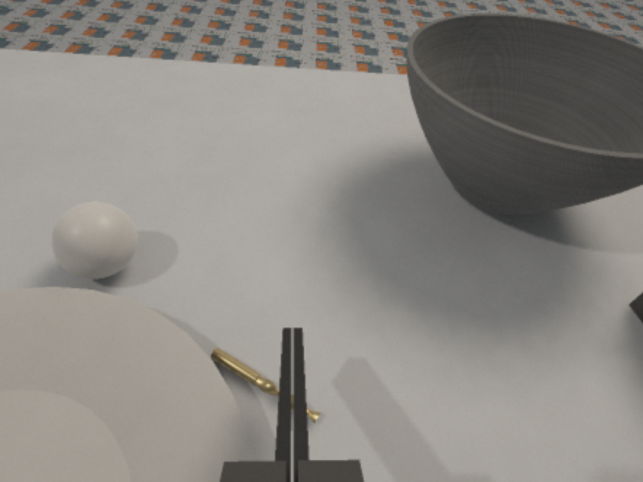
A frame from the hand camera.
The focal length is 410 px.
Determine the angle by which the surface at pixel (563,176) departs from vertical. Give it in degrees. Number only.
22
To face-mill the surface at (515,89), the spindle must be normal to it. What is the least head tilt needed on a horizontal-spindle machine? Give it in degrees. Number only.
32
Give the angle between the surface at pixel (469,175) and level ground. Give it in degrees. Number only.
57
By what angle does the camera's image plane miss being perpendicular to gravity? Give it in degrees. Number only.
41
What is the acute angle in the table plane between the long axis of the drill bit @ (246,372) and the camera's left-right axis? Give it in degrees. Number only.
29
